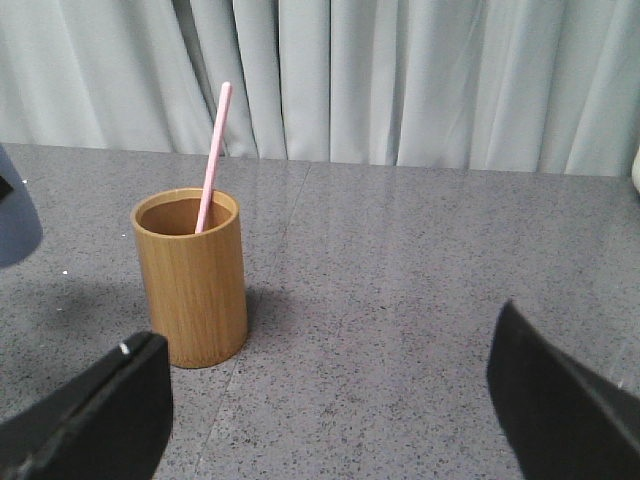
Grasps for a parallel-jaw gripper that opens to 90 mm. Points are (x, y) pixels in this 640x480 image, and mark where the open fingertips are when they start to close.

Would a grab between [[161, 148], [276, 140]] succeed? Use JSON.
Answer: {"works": false, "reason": "misses"}

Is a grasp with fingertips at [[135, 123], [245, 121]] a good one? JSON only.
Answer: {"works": false, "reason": "off_balance"}

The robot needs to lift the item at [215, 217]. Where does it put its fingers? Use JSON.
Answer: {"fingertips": [[128, 212], [243, 202]]}

